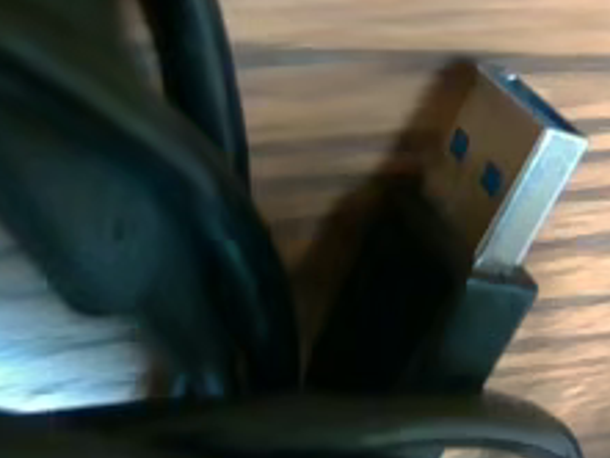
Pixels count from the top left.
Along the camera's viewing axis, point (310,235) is 83 millimeters out.
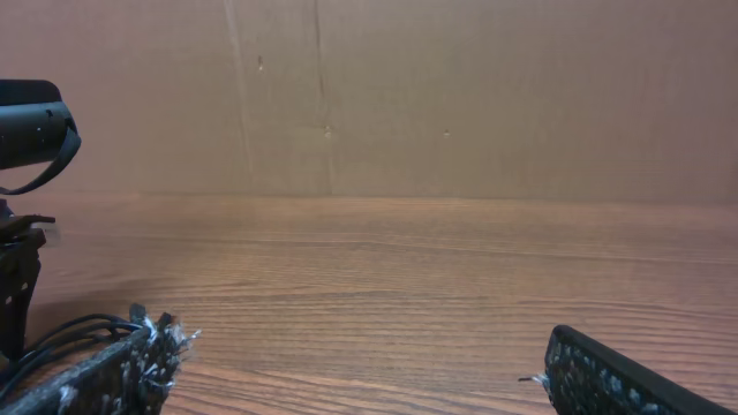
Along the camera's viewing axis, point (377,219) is 569 millimeters out.
